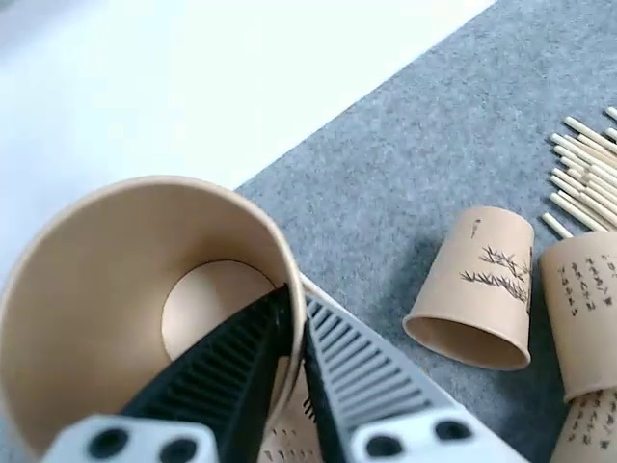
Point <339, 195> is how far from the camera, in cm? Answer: About 37.9 cm.
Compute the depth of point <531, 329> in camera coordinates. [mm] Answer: 288 mm from the camera.
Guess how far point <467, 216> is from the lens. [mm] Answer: Approximately 284 mm.
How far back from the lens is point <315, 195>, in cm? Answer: Roughly 38.7 cm from the viewpoint.
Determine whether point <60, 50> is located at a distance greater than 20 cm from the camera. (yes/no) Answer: yes
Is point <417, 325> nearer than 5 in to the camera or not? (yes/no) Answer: no
